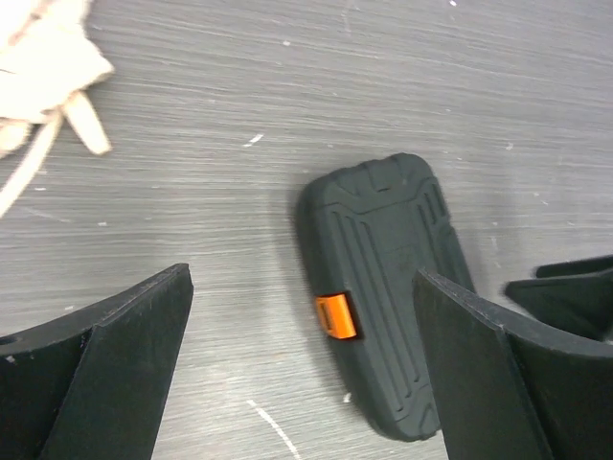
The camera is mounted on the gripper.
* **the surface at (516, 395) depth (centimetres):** 7.6
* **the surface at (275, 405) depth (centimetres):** 34.1
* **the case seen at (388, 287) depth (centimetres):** 32.7
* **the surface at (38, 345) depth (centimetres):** 7.0
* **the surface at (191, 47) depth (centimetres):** 37.5
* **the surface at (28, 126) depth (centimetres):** 30.3
